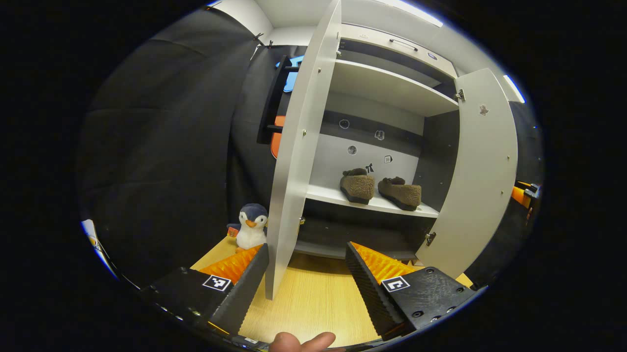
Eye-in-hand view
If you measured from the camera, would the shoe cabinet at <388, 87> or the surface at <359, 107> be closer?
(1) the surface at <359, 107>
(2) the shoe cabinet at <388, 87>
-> (2)
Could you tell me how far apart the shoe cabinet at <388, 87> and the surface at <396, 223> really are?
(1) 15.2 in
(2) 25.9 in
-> (2)
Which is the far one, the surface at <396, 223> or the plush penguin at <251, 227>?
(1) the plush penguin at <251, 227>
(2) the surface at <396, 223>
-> (2)
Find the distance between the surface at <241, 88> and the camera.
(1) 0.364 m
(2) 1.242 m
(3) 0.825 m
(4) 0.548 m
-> (3)
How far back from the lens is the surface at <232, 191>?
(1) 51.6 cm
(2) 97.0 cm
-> (2)
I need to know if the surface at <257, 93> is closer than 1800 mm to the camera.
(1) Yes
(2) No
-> (1)
